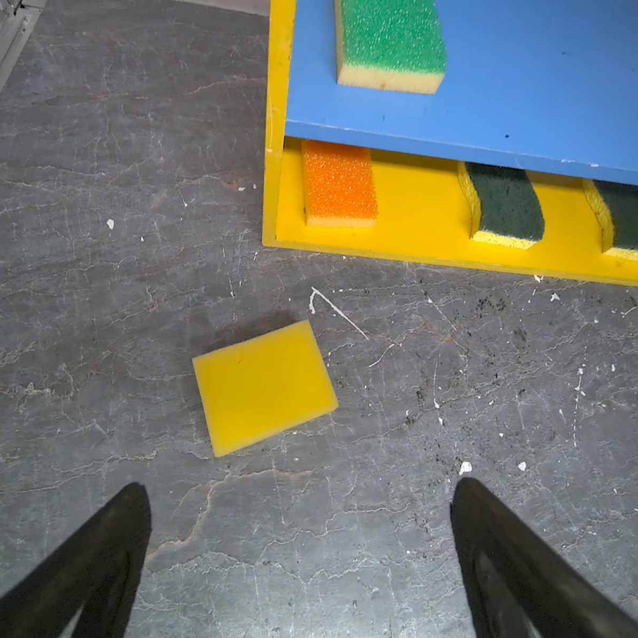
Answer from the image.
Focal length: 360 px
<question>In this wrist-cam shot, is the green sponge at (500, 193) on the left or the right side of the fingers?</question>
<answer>From what I can see, right.</answer>
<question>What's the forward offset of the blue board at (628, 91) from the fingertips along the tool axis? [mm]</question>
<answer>252 mm ahead.</answer>
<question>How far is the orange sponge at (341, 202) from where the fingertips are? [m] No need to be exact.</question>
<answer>The gap is 0.29 m.</answer>
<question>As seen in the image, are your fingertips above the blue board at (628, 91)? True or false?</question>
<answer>False.</answer>
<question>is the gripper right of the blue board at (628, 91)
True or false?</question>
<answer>false</answer>
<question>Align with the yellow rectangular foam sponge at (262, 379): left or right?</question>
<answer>For the yellow rectangular foam sponge at (262, 379), it's left.</answer>
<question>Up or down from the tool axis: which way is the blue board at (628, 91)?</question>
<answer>For pointing at the blue board at (628, 91), the required vertical shift in gripper coordinates is up.</answer>
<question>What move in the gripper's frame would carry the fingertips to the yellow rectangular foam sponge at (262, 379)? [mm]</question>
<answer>In the gripper frame, the offset from the fingertips to the yellow rectangular foam sponge at (262, 379) is 28 mm left, 85 mm down and 161 mm forward.</answer>
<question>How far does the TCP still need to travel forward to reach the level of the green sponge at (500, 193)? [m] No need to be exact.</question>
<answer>Something like 0.31 m.</answer>
